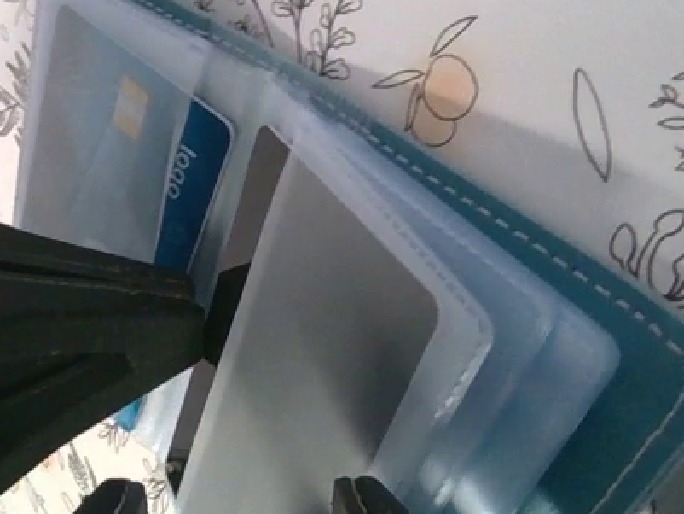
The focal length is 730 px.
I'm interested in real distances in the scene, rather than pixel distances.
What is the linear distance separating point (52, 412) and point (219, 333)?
0.035 m

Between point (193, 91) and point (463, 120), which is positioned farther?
point (193, 91)

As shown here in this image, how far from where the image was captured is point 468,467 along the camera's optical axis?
3.78 inches

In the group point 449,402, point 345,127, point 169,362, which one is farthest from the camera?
point 169,362

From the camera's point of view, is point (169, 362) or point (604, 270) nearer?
point (604, 270)

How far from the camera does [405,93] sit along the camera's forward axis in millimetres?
114

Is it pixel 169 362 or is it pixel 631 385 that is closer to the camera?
pixel 631 385

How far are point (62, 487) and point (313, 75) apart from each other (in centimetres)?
17.2

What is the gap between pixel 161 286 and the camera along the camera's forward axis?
0.449 feet

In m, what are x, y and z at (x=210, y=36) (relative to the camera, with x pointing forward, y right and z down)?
(0.130, -0.024, -0.040)

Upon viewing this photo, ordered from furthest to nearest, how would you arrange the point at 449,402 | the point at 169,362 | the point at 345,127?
1. the point at 169,362
2. the point at 345,127
3. the point at 449,402

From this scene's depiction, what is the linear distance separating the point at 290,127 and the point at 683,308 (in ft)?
0.193

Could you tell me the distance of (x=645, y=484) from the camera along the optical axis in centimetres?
9.3

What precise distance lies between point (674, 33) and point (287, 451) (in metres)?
0.079

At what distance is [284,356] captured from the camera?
0.384 ft

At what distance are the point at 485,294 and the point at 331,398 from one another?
30 mm

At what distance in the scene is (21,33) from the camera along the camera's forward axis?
20.2 centimetres

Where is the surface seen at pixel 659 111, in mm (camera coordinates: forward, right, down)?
(90, 36, -17)

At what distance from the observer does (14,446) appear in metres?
0.128

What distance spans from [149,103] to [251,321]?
0.155ft

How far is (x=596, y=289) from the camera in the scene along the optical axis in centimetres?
9.4

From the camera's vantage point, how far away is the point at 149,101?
5.35 inches

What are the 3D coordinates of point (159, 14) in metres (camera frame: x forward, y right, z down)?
(0.134, -0.035, -0.046)
